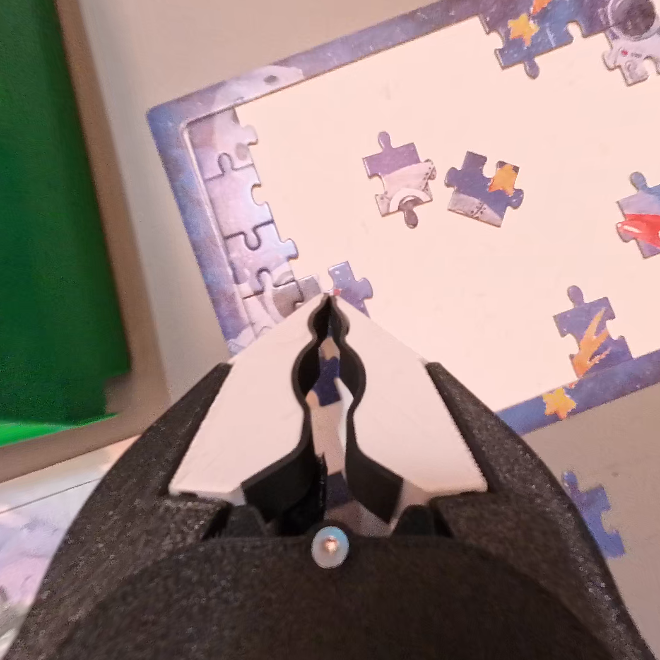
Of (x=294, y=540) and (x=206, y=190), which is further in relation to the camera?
(x=206, y=190)

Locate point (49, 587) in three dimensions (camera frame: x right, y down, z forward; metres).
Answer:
(-0.043, 0.039, 0.052)

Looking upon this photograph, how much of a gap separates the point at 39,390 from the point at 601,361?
8.84 inches

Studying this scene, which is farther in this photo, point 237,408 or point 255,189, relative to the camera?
point 255,189

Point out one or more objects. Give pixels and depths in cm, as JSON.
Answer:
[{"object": "green bin", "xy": [15, 191], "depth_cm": 11.5}]

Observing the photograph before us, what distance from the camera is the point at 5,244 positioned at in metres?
0.105

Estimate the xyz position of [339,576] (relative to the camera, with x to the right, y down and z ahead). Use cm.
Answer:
(0.2, 3.7, 5.0)

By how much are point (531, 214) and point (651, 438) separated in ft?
0.391

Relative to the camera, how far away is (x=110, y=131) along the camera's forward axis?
17.2cm

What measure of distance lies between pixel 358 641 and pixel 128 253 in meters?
0.181

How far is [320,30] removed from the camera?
172 mm

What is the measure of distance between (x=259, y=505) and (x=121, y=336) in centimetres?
13.1

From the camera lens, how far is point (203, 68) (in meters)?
0.173

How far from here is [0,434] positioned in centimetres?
10.9

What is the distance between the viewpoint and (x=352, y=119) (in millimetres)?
169

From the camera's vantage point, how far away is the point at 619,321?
0.157 metres

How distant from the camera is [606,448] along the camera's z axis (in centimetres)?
15.4

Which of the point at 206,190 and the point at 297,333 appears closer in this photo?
the point at 297,333
